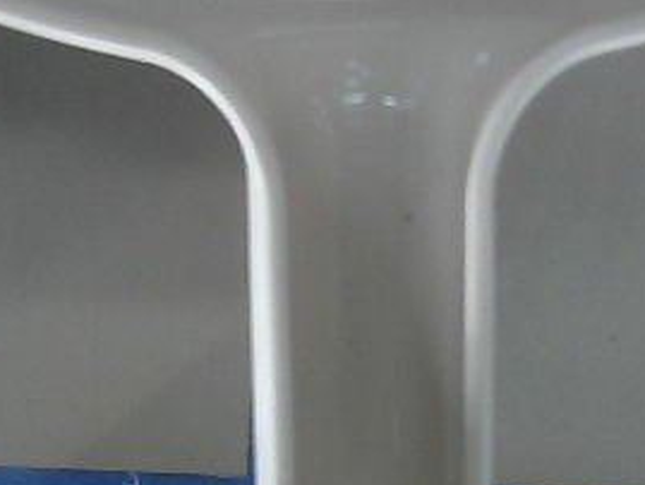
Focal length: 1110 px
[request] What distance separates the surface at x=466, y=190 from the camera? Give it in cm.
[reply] 14.9 centimetres.
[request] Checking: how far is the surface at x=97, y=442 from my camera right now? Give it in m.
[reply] Roughly 0.309 metres.
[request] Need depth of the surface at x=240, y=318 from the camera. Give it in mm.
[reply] The surface at x=240, y=318 sits about 301 millimetres away.
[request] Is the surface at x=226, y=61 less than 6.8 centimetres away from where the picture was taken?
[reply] no
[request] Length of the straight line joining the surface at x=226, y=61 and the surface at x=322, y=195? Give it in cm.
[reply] Approximately 2.2 centimetres.
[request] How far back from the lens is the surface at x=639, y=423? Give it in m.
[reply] I'd estimate 0.319 metres.
